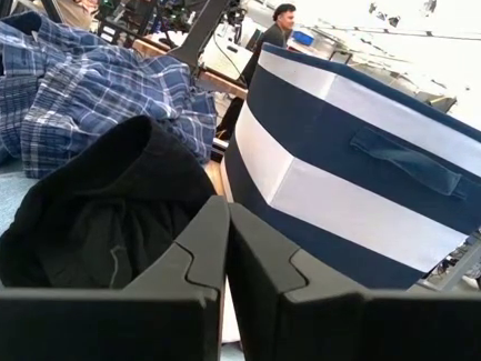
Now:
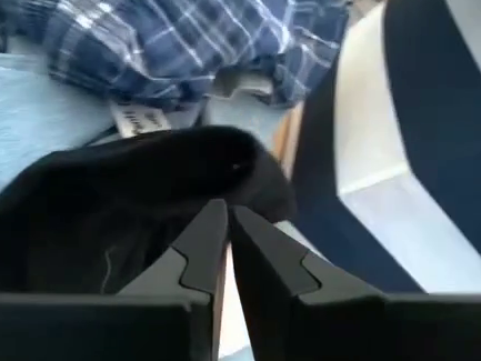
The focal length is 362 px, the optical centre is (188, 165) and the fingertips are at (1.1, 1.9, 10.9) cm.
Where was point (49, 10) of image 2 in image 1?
[18, 126]
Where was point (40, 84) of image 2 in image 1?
[21, 182]
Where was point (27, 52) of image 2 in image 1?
[6, 172]
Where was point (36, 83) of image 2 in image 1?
[18, 181]
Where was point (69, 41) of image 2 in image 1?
[35, 135]
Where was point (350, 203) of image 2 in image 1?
[278, 206]
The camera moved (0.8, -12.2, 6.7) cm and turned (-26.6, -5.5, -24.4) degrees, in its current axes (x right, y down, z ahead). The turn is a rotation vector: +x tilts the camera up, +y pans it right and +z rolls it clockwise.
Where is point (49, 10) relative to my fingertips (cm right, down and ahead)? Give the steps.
Same point in image 1: (18, 126)
Lens distortion: small
Corrected for the turn = (18, 126) rotated by (26.6, 5.5, 24.4) degrees = (101, -136)
Shift in y = -136 - 10 = -146 px
Pixels from centre = -136 - 165 = -301 px
Depth = (focal length * move down - pixels from centre * move ahead) / shift = (362 * (-12.2) - (-301) * 6.7) / (-146) = (-4416.4 - (-2016.7)) / (-146) = -2399.7 / (-146) = 16.4 cm
Right of the camera = (x - centre x) * depth / focal length = (49 - 188) * 16.4 / 362 = -6.3 cm
Down from the camera = (y - centre y) * depth / focal length = (10 - 165) * 16.4 / 362 = -7.0 cm
From the fingertips = (right, down, depth) - fingertips = (-6.3, -7.0, 16.4) - (1.1, 1.9, 10.9) = (-7.4, -8.9, 5.5) cm
Between the fingers? no
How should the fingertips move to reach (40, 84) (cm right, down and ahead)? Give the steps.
Same point in image 1: (21, 182)
Lens distortion: small
Corrected for the turn = (21, 182) rotated by (26.6, 5.5, 24.4) degrees = (88, -61)
Shift in y = -61 - 84 = -145 px
Pixels from centre = -61 - 165 = -226 px
Depth = (focal length * move down - pixels from centre * move ahead) / shift = (362 * (-12.2) - (-226) * 6.7) / (-145) = (-4416.4 - (-1514.2)) / (-145) = -2902.2 / (-145) = 20.0 cm
Right of the camera = (x - centre x) * depth / focal length = (40 - 188) * 20.0 / 362 = -8.2 cm
Down from the camera = (y - centre y) * depth / focal length = (84 - 165) * 20.0 / 362 = -4.5 cm
From the fingertips = (right, down, depth) - fingertips = (-8.2, -4.5, 20.0) - (1.1, 1.9, 10.9) = (-9.3, -6.4, 9.1) cm
Between the fingers? no
